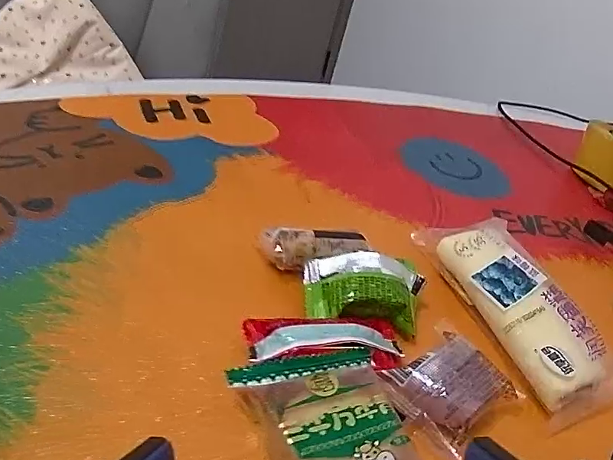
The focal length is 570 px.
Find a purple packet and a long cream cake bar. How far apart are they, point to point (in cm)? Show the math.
Purple packet: at (450, 383), depth ≈ 23.3 cm
Long cream cake bar: at (531, 318), depth ≈ 28.0 cm
Offset in the image plane ≈ 6.0 cm
Depth offset = 28.0 - 23.3 = 4.7 cm
Straight-line distance = sqrt(offset in the image plane^2 + depth offset^2) = sqrt(6.0^2 + 4.7^2) = 7.6 cm
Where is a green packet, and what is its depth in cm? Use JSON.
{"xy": [362, 288], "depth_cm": 26.6}
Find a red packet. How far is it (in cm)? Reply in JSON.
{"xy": [320, 337], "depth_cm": 24.5}
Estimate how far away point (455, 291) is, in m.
0.318
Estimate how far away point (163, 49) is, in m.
0.852
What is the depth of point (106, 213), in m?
0.301
